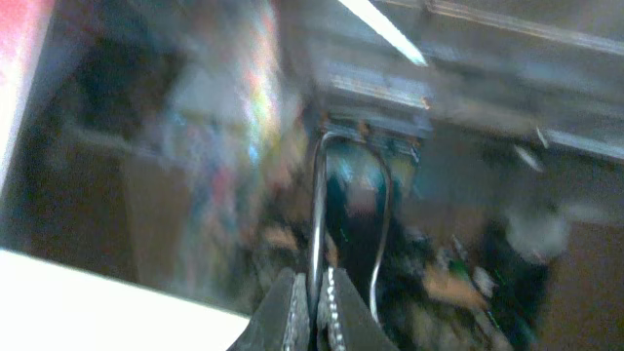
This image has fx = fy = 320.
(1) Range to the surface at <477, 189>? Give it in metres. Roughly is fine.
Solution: 0.72 metres.
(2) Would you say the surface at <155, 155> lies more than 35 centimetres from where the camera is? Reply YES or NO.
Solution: YES.
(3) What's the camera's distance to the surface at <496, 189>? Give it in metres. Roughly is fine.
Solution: 0.72 metres.
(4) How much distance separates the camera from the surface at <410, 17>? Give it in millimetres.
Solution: 697 millimetres.
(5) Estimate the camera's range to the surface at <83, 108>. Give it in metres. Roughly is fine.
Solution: 0.72 metres.
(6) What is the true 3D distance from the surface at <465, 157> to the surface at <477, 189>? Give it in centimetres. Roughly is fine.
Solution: 8 centimetres.
